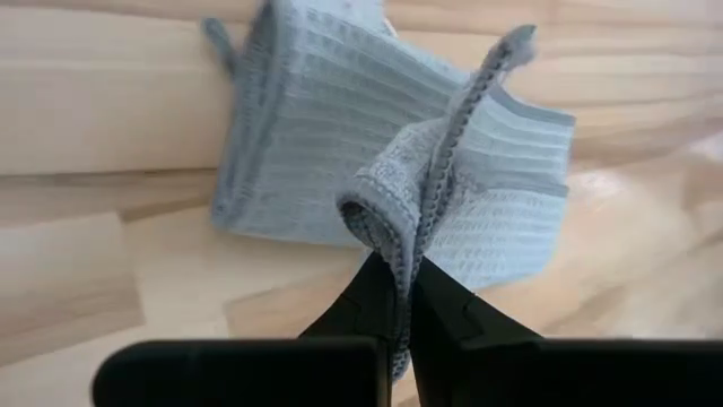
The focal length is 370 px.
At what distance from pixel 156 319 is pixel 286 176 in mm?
75

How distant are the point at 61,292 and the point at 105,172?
0.145 ft

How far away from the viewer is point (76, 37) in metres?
0.118

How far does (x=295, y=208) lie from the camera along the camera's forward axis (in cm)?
15.7

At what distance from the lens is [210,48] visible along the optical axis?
138mm

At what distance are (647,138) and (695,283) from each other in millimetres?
226

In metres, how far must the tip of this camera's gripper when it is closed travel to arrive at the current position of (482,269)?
0.128

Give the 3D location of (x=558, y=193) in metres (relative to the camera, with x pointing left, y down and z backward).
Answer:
(-0.129, -0.008, -0.242)

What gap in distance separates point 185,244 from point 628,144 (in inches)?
13.24

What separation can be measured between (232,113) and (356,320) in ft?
0.361

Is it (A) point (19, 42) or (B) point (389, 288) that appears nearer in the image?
(B) point (389, 288)

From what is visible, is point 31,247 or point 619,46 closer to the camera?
point 31,247

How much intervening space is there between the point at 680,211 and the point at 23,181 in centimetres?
50.3

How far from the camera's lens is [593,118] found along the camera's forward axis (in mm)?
270

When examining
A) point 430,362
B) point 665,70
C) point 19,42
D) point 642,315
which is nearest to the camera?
point 430,362

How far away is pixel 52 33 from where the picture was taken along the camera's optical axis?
4.53 inches

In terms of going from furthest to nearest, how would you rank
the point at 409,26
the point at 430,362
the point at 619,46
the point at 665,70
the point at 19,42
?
the point at 665,70, the point at 619,46, the point at 409,26, the point at 19,42, the point at 430,362

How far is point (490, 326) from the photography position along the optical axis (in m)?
0.063

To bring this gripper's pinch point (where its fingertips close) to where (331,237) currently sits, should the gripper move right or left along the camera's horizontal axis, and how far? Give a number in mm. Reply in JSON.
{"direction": "left", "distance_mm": 25}

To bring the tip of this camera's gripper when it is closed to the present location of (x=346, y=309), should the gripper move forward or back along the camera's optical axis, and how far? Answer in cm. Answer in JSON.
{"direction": "back", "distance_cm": 4.0}

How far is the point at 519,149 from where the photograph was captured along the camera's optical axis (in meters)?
0.214

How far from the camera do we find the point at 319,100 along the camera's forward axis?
0.144 m

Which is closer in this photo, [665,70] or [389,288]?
[389,288]

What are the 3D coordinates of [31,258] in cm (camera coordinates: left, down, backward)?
(11.1, 1.7, -12.0)

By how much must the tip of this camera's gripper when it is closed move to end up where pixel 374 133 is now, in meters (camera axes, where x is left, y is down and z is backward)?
(0.006, -0.051, -0.054)

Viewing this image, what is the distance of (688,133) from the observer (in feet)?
1.163

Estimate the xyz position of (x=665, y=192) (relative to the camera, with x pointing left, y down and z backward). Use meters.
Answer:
(-0.290, -0.013, -0.348)
